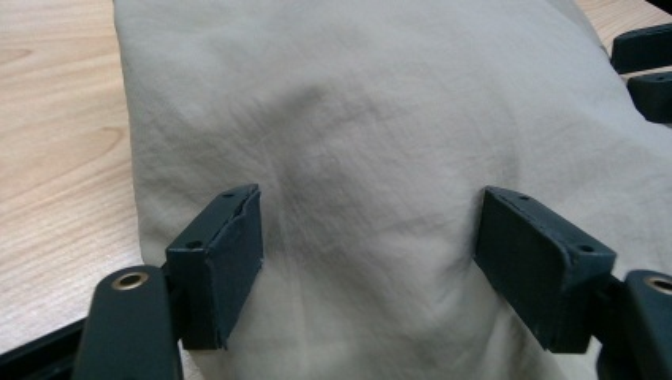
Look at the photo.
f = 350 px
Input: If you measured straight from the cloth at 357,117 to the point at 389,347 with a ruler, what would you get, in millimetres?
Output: 62 mm
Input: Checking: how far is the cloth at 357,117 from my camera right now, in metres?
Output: 0.098 m
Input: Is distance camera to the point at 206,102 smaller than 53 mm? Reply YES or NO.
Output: NO
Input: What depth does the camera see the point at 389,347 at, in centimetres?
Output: 8.6 cm
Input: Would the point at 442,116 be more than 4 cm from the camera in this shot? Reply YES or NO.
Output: YES
